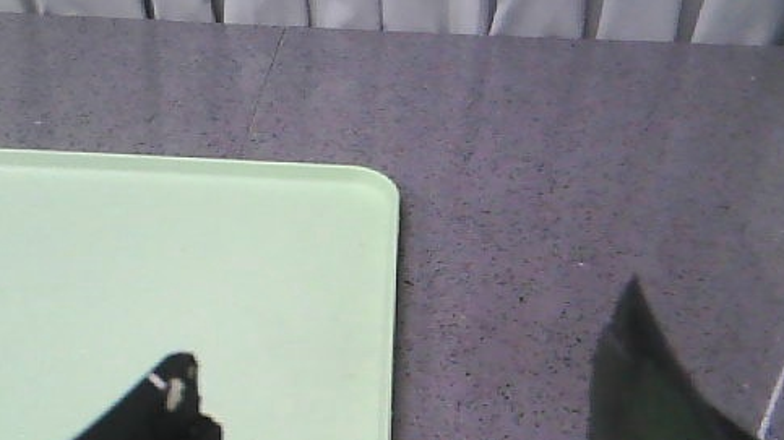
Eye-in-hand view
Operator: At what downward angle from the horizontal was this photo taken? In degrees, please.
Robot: 37
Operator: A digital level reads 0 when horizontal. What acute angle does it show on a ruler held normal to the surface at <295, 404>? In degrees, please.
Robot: 90
